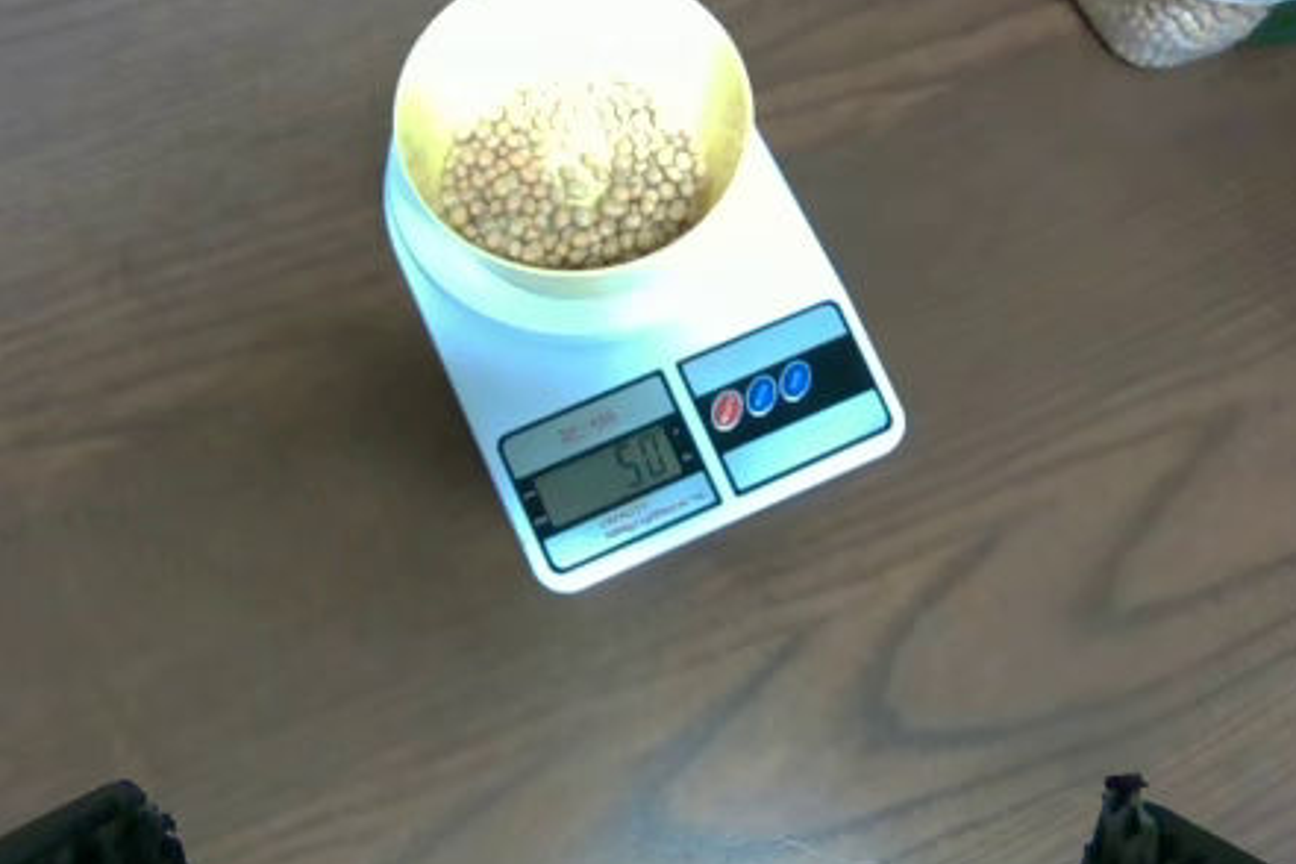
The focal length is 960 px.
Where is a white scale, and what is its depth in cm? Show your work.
Location: (680, 398)
Endpoints: (455, 385), (811, 232)
Size in pixels = √((811 - 455)² + (385 - 232)²) = 387 px
Actual size ≈ 14.9 cm
Depth = focal length × actual size / size in pixels = 960 × 14.9 / 387 = 37.0 cm
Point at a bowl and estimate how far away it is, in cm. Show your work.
Location: (509, 42)
Endpoints: (395, 142), (744, 142)
Size in pixels = 744 - 395 = 349 px
Actual size ≈ 11.7 cm
Depth = focal length × actual size / size in pixels = 960 × 11.7 / 349 = 32.2 cm
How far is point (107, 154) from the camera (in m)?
0.399
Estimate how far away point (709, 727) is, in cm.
34.7
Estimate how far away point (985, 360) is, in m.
0.384
